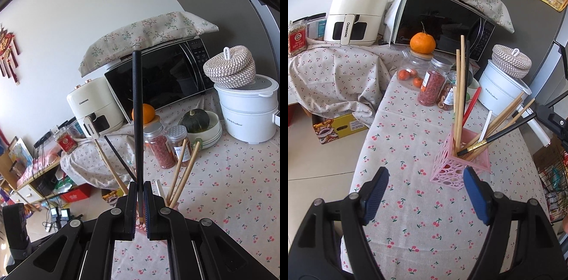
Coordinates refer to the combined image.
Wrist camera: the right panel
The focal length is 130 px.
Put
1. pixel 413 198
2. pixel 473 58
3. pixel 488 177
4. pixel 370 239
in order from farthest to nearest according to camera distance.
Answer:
pixel 473 58
pixel 488 177
pixel 413 198
pixel 370 239

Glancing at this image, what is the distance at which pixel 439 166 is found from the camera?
226 millimetres

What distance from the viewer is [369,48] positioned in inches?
14.75

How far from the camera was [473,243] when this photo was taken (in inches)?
7.57

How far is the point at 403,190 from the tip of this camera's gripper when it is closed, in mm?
125

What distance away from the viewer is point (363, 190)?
0.255 feet

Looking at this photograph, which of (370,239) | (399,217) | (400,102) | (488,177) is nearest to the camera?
(370,239)

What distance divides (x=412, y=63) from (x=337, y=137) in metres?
0.489

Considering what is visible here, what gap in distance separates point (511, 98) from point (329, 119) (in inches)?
29.60

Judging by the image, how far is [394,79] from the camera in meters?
0.440

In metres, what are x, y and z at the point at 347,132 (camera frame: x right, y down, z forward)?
(-0.396, -0.034, 0.570)

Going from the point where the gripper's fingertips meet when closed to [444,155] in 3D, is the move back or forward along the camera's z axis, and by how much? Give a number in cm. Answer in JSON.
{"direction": "forward", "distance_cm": 8.6}

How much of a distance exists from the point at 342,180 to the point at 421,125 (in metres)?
0.426

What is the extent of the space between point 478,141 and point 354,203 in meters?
0.217

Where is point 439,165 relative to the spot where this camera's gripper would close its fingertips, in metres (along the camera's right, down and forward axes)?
(0.023, 0.014, 0.098)

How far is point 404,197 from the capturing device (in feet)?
0.731

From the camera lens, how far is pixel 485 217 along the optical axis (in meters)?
0.065

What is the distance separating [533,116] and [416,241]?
0.844 feet

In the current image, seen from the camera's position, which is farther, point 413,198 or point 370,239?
point 413,198

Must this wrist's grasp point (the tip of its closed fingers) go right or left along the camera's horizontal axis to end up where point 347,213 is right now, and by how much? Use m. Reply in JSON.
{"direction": "left", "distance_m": 0.041}

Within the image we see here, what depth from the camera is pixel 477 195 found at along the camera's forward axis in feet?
0.273

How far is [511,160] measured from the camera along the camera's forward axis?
0.377 metres

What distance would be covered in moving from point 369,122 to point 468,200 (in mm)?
519

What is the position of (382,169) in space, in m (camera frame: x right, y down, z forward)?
(-0.039, 0.025, 0.107)

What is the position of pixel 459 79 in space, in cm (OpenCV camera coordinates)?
(4.7, -9.0, 17.8)

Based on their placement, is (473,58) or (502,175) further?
(473,58)

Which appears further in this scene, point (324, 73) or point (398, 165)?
point (324, 73)
